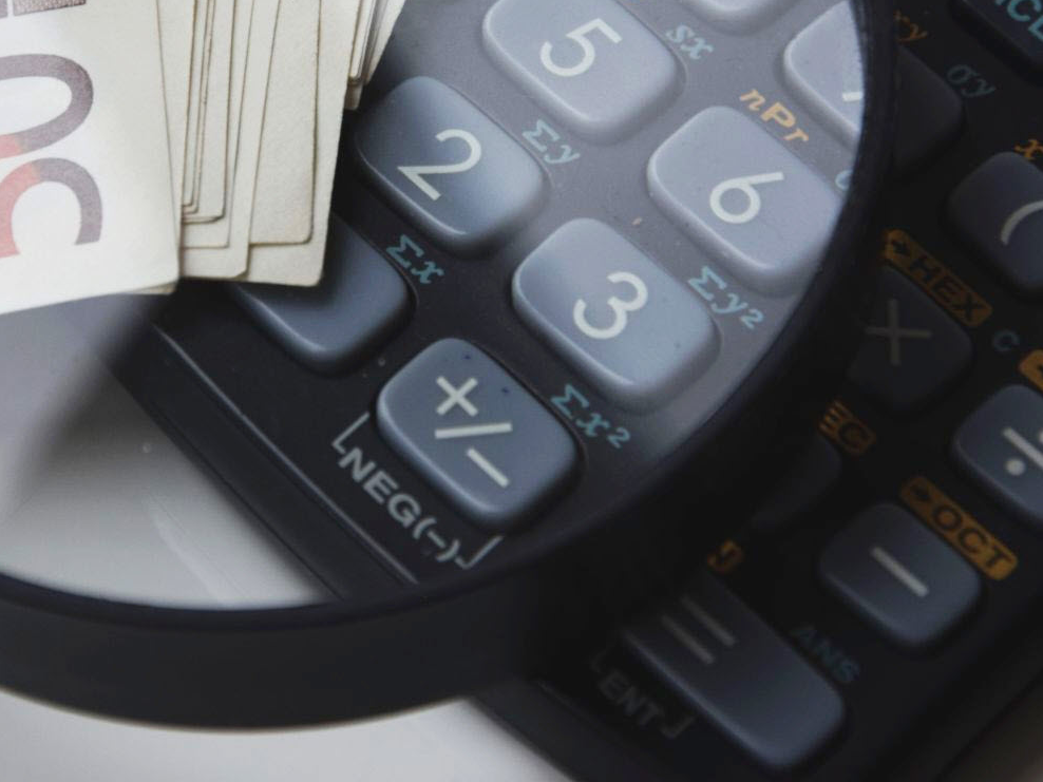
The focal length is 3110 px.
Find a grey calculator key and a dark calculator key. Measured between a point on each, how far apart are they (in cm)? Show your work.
Grey calculator key: at (615, 315), depth: about 17.6 cm
Dark calculator key: at (475, 434), depth: about 17.6 cm
Gap in the image plane: about 1.0 cm
Depth gap = 17.6 - 17.6 = 0.0 cm
Distance = sqrt(gap in the image plane^2 + depth gap^2) = sqrt(1.0^2 + 0.0^2) = 1.0 cm
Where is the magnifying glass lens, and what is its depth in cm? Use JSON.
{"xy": [272, 125], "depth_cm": 18.3}
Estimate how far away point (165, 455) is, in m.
0.181
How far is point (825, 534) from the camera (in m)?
0.177
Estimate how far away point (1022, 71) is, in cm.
18.8
